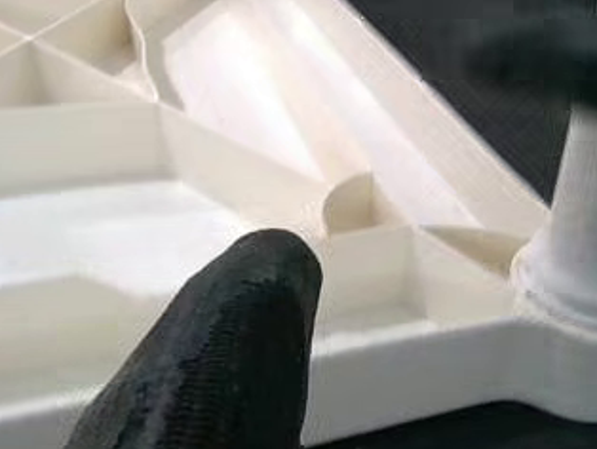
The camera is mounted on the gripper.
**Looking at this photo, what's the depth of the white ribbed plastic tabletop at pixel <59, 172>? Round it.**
13 inches from the camera.

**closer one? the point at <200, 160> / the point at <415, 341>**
The point at <415, 341> sits closer.

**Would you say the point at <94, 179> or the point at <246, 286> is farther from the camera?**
The point at <94, 179> is farther.

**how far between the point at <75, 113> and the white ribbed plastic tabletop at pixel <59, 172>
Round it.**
It comes to 1 inch.

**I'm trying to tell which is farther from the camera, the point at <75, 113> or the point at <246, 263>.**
Looks like the point at <75, 113>.

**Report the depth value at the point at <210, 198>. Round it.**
Roughly 13 inches.

